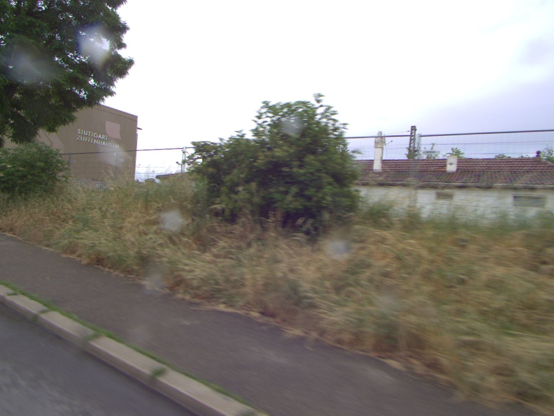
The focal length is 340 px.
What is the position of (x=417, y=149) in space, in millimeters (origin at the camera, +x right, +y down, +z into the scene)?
(3049, -1208, 7449)

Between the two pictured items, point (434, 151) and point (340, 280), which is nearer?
point (340, 280)

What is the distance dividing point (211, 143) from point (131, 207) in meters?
2.85

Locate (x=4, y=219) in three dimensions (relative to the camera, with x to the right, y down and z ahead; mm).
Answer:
(-7226, 309, 9052)

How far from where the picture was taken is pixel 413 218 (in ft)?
20.1

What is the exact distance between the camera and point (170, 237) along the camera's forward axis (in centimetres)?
706

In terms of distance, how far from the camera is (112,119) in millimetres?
39938

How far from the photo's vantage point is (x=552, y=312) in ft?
12.4

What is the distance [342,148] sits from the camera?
23.1ft

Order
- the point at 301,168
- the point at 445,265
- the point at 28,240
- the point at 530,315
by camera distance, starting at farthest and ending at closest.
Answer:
the point at 28,240
the point at 301,168
the point at 445,265
the point at 530,315

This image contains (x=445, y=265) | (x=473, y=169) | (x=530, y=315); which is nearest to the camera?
(x=530, y=315)

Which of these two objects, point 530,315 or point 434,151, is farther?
point 434,151

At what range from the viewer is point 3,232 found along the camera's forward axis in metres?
8.65

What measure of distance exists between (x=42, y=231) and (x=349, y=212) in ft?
22.9

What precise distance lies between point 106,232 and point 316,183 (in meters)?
4.01

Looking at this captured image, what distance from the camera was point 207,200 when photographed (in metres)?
7.63

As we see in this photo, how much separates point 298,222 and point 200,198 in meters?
2.43

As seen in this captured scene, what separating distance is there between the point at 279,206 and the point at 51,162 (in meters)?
8.00

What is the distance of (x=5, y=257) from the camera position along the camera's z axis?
629cm

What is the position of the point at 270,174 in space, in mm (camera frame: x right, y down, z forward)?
(-125, -632, 6816)

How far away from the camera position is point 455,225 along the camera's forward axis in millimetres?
5319

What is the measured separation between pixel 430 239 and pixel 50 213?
8.56 metres

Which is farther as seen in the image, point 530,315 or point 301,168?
point 301,168
